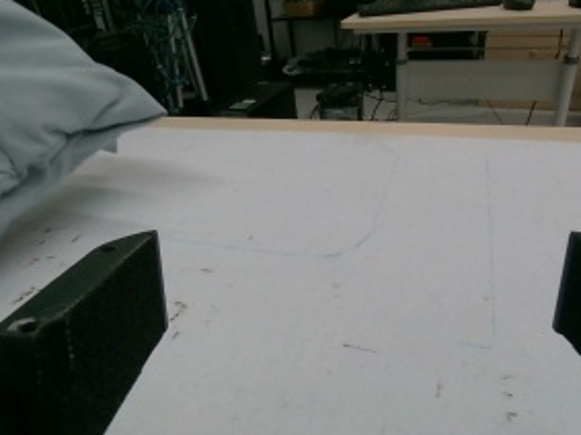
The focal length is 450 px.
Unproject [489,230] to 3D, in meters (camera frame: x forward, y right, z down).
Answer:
(0.269, 0.124, 0.008)

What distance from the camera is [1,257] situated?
31.0cm

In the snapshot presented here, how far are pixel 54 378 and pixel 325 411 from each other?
0.447 ft

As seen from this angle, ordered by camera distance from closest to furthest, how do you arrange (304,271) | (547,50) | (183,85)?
(304,271) < (547,50) < (183,85)

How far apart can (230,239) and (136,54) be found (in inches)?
78.44

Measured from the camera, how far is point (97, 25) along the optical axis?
87.50 inches

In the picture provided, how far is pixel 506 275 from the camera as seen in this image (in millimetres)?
232

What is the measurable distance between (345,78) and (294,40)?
0.658m

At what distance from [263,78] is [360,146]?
2527 millimetres

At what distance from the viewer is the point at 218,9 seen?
227.4 centimetres

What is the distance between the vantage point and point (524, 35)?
6.732 feet

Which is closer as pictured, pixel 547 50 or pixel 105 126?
pixel 105 126

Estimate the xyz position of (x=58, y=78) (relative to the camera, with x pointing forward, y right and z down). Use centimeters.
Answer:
(30.2, -15.1, -9.1)

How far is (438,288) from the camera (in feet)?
0.755

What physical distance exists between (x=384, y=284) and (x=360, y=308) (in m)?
0.023

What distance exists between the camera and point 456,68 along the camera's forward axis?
1638 millimetres

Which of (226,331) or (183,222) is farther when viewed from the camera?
(183,222)

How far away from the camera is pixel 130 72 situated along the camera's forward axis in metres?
2.007

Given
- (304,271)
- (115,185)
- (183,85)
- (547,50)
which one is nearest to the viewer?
(304,271)

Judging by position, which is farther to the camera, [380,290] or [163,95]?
[163,95]

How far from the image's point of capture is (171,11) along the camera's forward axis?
2.192 meters

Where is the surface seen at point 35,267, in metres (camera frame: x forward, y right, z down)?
(0.293, -0.162, 0.032)

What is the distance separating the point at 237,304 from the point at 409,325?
0.090 metres
